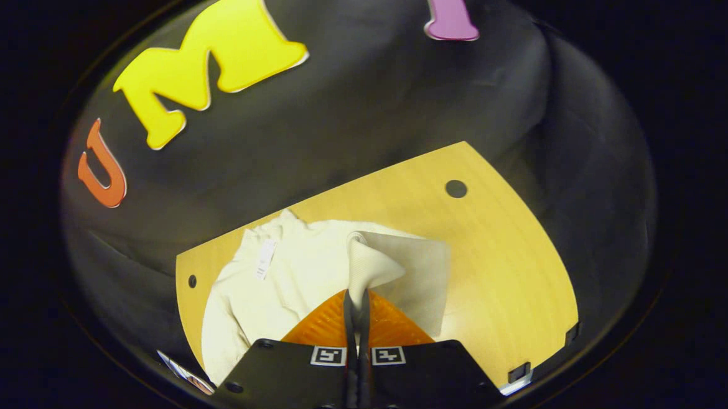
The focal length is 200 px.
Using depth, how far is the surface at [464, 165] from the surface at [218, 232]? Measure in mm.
approx. 763 mm
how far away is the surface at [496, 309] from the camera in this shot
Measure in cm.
approx. 26.8 cm
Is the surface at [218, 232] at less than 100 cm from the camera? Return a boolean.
true
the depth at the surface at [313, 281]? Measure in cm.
approx. 37.8 cm
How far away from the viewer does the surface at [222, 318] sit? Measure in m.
approx. 0.341 m
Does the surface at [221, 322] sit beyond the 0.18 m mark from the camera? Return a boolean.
true
